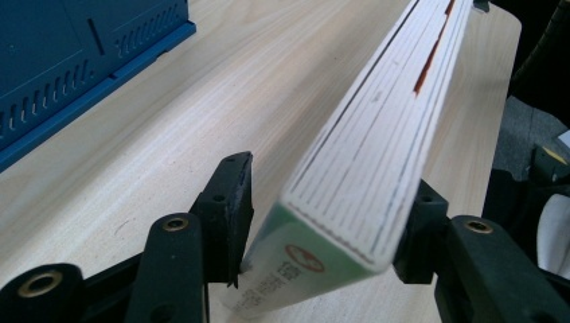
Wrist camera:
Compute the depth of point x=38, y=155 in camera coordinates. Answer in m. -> About 0.163 meters from the camera.
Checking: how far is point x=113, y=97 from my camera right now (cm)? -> 19.3 centimeters, roughly.
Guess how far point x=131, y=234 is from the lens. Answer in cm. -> Looks like 15.1 centimeters.
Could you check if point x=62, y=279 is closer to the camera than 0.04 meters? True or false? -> false
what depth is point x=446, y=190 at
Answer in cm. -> About 20.9 centimeters from the camera.
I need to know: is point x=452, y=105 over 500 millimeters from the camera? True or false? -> false
